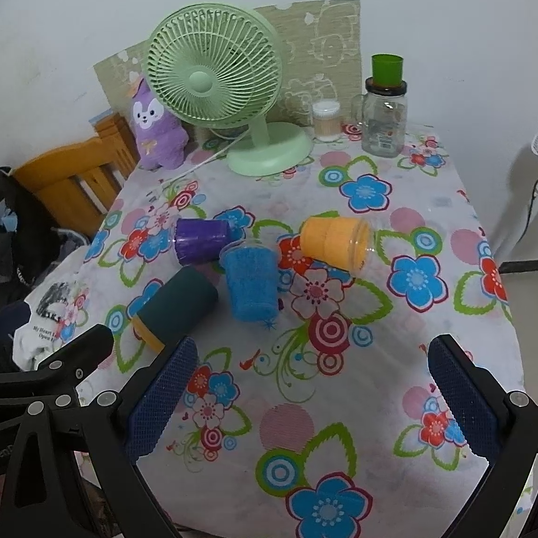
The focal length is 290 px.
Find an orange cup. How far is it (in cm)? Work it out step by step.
Pixel: (341, 241)
Edge pixels: (303, 225), (368, 250)
Span in the image = √((368 - 303)² + (250 - 225)²) = 70 px
Physical span ≈ 8.6 cm
Distance from the camera = focal length · physical span / span in the image = 290 · 8.6 / 70 = 35.6 cm
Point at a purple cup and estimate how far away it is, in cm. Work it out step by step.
Pixel: (200, 241)
Edge pixels: (202, 219), (202, 263)
Span in the image = 263 - 219 = 44 px
Physical span ≈ 6.0 cm
Distance from the camera = focal length · physical span / span in the image = 290 · 6.0 / 44 = 39.5 cm
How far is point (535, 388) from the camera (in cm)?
82.0
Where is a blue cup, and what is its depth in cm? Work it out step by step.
Pixel: (249, 264)
Edge pixels: (226, 280), (277, 280)
Span in the image = 277 - 226 = 51 px
Physical span ≈ 5.8 cm
Distance from the camera = focal length · physical span / span in the image = 290 · 5.8 / 51 = 33.0 cm
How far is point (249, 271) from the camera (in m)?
0.32
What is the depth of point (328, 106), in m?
0.50
